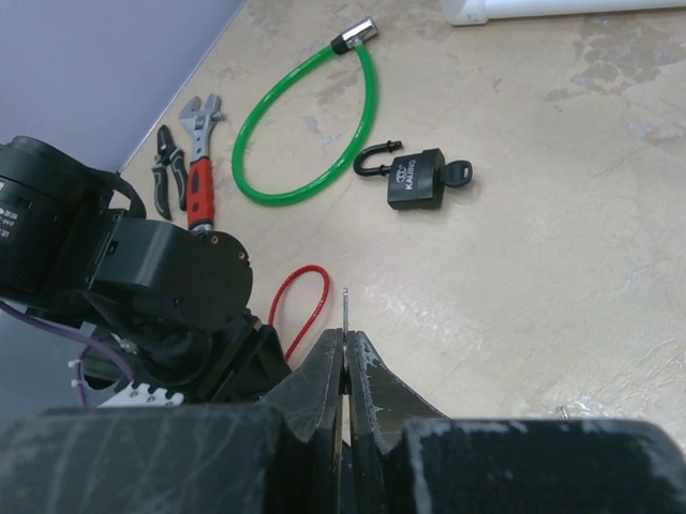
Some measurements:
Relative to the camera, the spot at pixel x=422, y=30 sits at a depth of 54 cm.
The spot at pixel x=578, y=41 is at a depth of 44 cm.
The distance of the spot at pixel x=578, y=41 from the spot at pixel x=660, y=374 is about 32 cm.
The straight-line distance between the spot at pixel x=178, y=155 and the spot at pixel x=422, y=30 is 36 cm.
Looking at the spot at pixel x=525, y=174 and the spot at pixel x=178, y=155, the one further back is the spot at pixel x=178, y=155.
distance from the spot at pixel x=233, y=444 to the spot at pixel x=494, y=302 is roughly 38 cm
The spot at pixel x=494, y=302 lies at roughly 38 cm from the camera.
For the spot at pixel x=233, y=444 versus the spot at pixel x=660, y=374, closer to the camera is the spot at pixel x=233, y=444.
